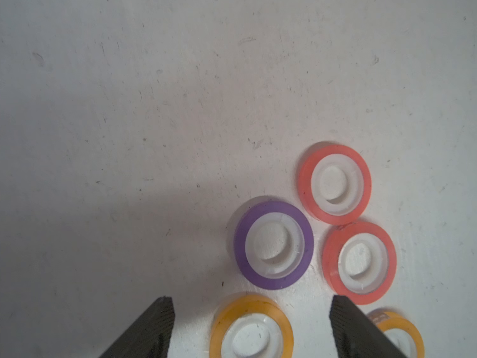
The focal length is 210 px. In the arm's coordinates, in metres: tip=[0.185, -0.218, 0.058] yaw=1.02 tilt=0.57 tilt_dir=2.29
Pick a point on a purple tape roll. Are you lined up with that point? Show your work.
Purple tape roll: pixel (275, 272)
Where the gripper would land: (222, 264)
Gap right in the picture ≈ 0.036 m
Gap up in the picture ≈ -0.006 m
Picture right, in the arm's axes = (cos(yaw), sin(yaw)) = (cos(1.02), sin(1.02)) = (0.523, 0.852)
Picture up, in the arm's axes = (-sin(yaw), cos(yaw)) = (-0.852, 0.523)
Move = gap right × picture right + gap up × picture up = 0.036 × (0.523, 0.852) + (-0.006) × (-0.852, 0.523) = (0.024, 0.028) m
Goal = tip + move = (0.185, -0.218) + (0.024, 0.028) = (0.209, -0.190) m
Length of the move = √(0.024² + 0.028²) = 0.037 m
Lined up (within 0.02 m)? 0.037 ≥ 0.02, so no
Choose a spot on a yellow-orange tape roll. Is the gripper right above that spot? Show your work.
Yellow-orange tape roll: pixel (243, 312)
Where the gripper would land: (222, 264)
Gap right in the picture ≈ 0.013 m
Gap up in the picture ≈ -0.027 m
Picture right, in the arm's axes = (cos(yaw), sin(yaw)) = (cos(1.02), sin(1.02)) = (0.523, 0.852)
Picture up, in the arm's axes = (-sin(yaw), cos(yaw)) = (-0.852, 0.523)
Move = gap right × picture right + gap up × picture up = 0.013 × (0.523, 0.852) + (-0.027) × (-0.852, 0.523) = (0.030, -0.003) m
Goal = tip + move = (0.185, -0.218) + (0.030, -0.003) = (0.215, -0.221) m
Length of the move = √(0.030² + (-0.003)²) = 0.030 m
Lined up (within 0.02 m)? 0.030 ≥ 0.02, so no
